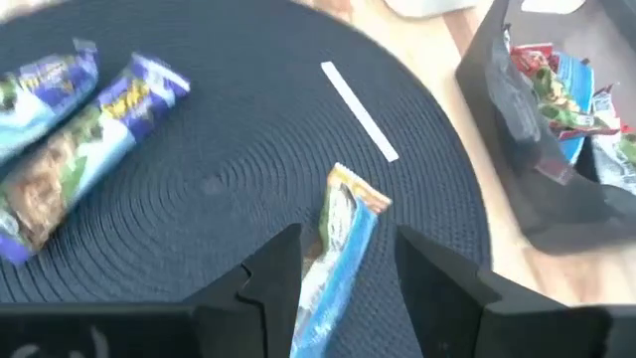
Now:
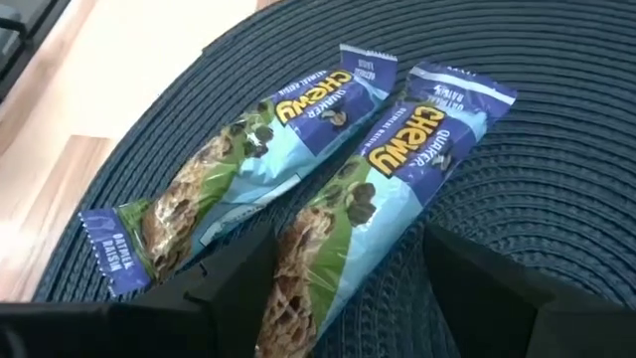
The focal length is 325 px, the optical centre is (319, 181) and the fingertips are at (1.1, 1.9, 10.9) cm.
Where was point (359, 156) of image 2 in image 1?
[93, 106]
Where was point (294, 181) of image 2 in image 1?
[37, 130]
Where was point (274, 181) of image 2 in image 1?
[22, 130]
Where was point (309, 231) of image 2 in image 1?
[60, 150]
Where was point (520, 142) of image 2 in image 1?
[194, 114]
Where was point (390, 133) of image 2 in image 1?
[115, 94]
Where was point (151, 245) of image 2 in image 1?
out of view
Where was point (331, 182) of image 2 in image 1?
[73, 121]
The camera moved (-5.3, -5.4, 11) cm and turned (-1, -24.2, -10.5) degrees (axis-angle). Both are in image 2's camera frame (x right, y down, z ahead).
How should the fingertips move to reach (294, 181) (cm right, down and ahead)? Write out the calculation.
In image 1: (37, 130)
Lens distortion: small
Corrected for the turn = (37, 130) rotated by (1, 24.2, 10.5) degrees = (231, 106)
Shift in y = 106 - 181 = -75 px
Pixels from centre = 106 - 181 = -75 px
Depth = (focal length * move down - pixels from centre * move ahead) / shift = (325 * (-5.4) - (-75) * 11) / (-75) = (-1755 - (-825)) / (-75) = -930 / (-75) = 12.4 cm
Right of the camera = (x - centre x) * depth / focal length = (294 - 319) * 12.4 / 325 = -1.0 cm
Down from the camera = (y - centre y) * depth / focal length = (181 - 181) * 12.4 / 325 = 0.0 cm
Offset = (right, down, depth) - fingertips = (-1.0, 0.0, 12.4) - (1.1, 1.9, 10.9) = (-2.1, -1.9, 1.5) cm
If I closed now, would that point be between the fingertips? no
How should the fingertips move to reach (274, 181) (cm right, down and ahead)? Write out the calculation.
In image 1: (22, 130)
Lens distortion: small
Corrected for the turn = (22, 130) rotated by (1, 24.2, 10.5) degrees = (222, 105)
Shift in y = 105 - 181 = -76 px
Pixels from centre = 105 - 181 = -76 px
Depth = (focal length * move down - pixels from centre * move ahead) / shift = (325 * (-5.4) - (-76) * 11) / (-76) = (-1755 - (-836)) / (-76) = -919 / (-76) = 12.1 cm
Right of the camera = (x - centre x) * depth / focal length = (274 - 319) * 12.1 / 325 = -1.7 cm
Down from the camera = (y - centre y) * depth / focal length = (181 - 181) * 12.1 / 325 = 0.0 cm
Offset = (right, down, depth) - fingertips = (-1.7, 0.0, 12.1) - (1.1, 1.9, 10.9) = (-2.8, -1.9, 1.2) cm
If I closed now, would that point be between the fingertips? no
